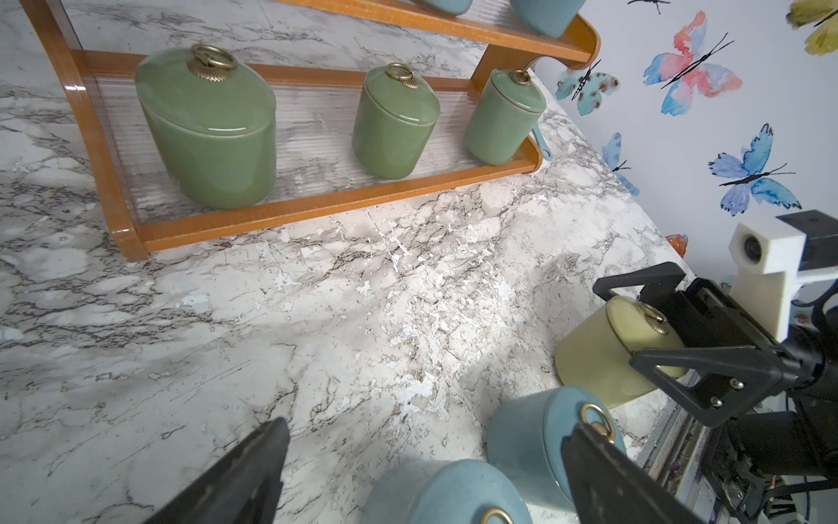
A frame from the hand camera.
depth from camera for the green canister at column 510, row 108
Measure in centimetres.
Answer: The camera is 34.7 cm from the green canister at column 510, row 108.
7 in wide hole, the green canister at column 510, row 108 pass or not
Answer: yes
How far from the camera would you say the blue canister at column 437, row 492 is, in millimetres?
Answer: 142 mm, roughly.
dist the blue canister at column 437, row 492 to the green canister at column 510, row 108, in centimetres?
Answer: Straight line: 35.8 cm.
